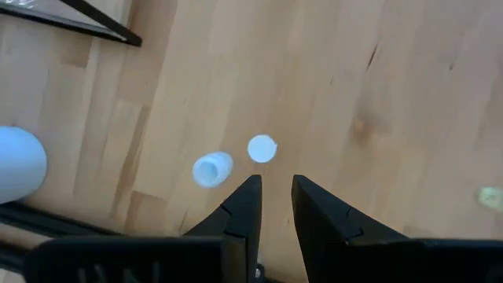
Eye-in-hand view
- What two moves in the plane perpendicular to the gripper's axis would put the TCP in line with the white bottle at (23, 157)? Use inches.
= left 11.2, down 2.5
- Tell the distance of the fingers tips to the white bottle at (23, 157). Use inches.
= 13.5
